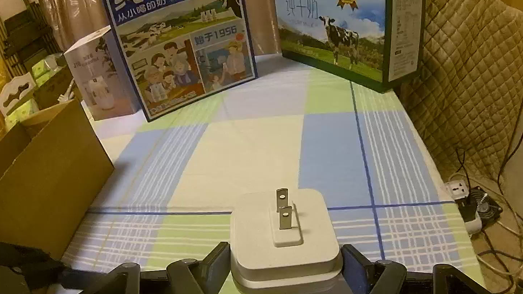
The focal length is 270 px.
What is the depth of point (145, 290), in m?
0.082
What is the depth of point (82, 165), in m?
0.286
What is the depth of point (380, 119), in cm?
35.5
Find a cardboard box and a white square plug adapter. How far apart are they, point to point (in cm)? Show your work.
Cardboard box: at (55, 165), depth ~ 23.7 cm
White square plug adapter: at (285, 250), depth ~ 12.3 cm
Difference in the image plane ~ 28.4 cm
Depth difference = 23.7 - 12.3 = 11.4 cm
Total distance = sqrt(difference in the image plane**2 + depth difference**2) = sqrt(28.4**2 + 11.4**2) = 30.6 cm
